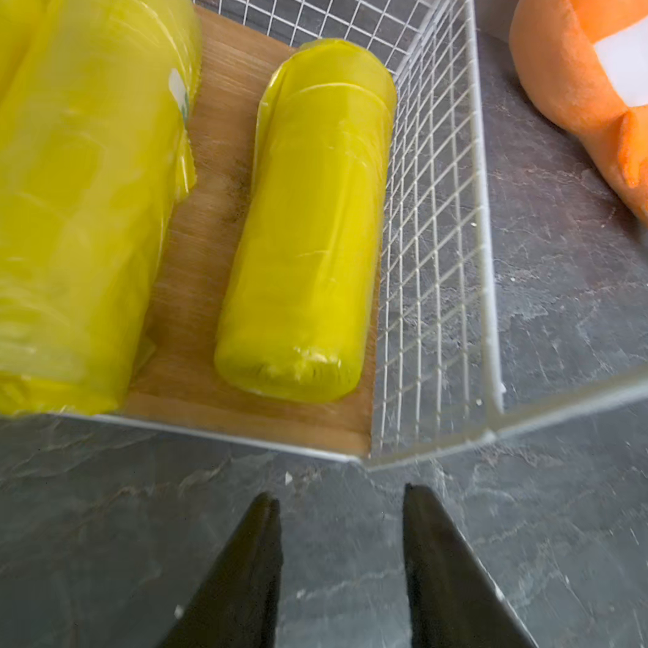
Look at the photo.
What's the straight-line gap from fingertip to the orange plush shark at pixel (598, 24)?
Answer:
Around 11.8 inches
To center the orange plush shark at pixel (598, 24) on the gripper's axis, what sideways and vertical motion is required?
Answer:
Right by 6.2 inches and up by 4.3 inches
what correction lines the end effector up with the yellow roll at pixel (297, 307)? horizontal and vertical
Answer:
Left by 0.5 inches and up by 1.3 inches
